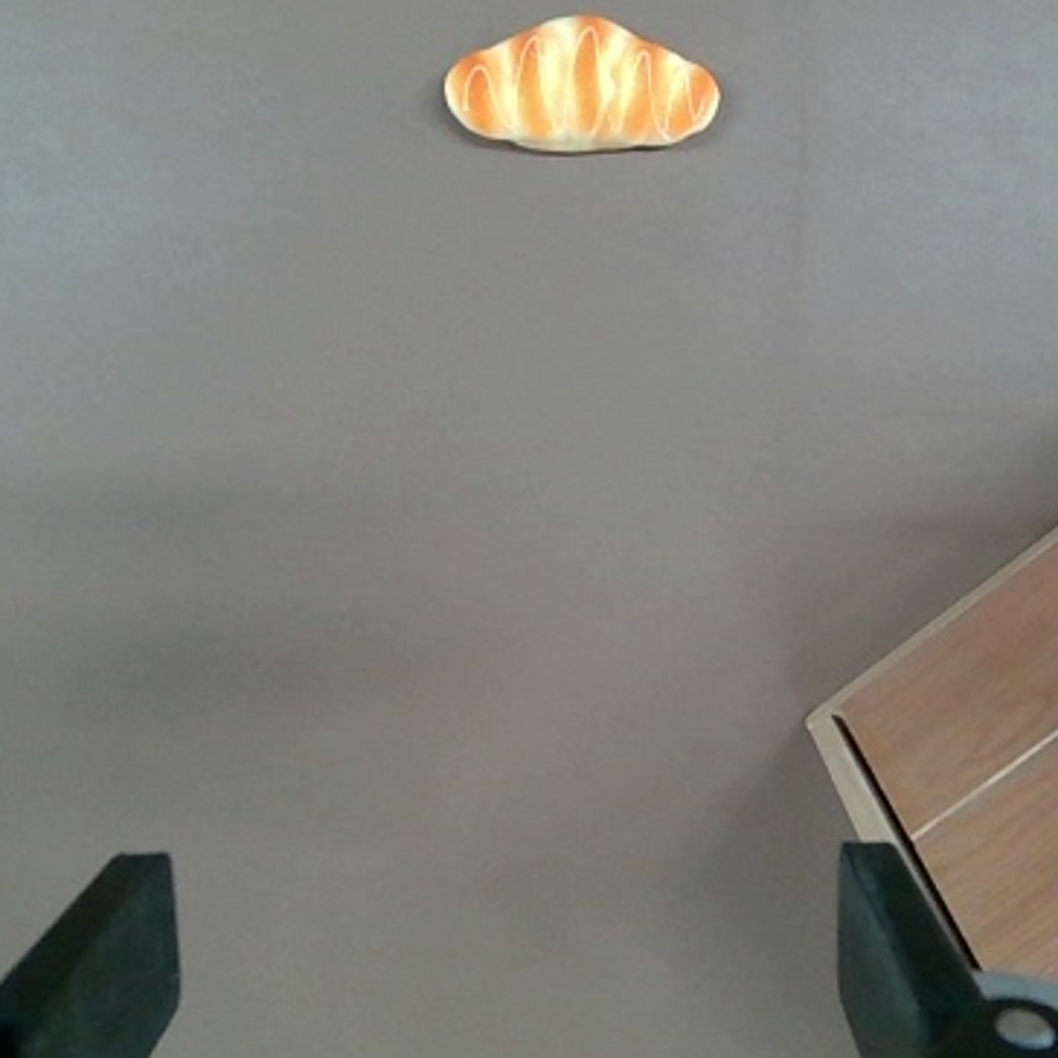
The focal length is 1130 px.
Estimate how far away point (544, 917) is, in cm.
64.1
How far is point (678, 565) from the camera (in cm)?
61.4
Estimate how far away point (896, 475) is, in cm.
60.6
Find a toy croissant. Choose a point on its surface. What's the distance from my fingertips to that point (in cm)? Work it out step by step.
Where the fingertips would meet: at (500, 814), depth ≈ 16.3 cm
Toy croissant: at (571, 85), depth ≈ 55.8 cm
Forward = object depth - fingertip depth = 55.8 - 16.3 = 39.5 cm
Right of the fingertips ≈ 0.6 cm
Down from the fingertips ≈ -23.4 cm
Distance = sqrt(forward^2 + right^2 + down^2) = sqrt(39.5^2 + 0.6^2 + (-23.4)^2) = 45.9 cm
